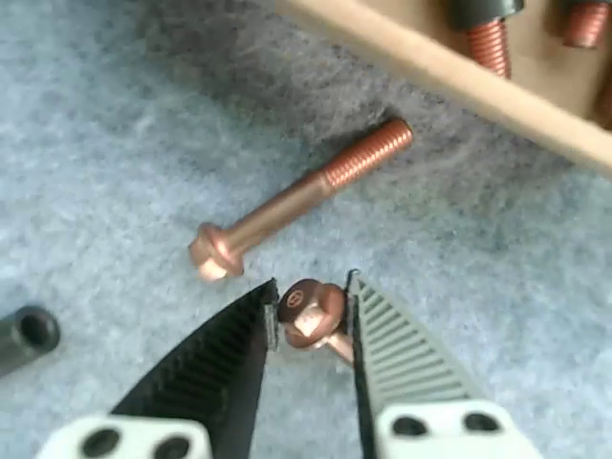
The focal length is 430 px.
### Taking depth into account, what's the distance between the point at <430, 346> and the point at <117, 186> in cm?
10.1 cm.

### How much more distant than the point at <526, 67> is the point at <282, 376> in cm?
3.9 cm.

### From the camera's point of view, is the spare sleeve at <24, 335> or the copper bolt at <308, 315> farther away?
The spare sleeve.

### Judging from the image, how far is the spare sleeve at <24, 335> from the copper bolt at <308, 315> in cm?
9.4 cm.

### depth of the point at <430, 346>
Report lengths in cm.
9.6 cm.

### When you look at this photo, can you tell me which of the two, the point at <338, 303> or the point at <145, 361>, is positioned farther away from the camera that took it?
The point at <145, 361>.

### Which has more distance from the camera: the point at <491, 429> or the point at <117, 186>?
The point at <117, 186>.

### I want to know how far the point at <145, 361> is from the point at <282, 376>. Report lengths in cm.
5.0 cm.

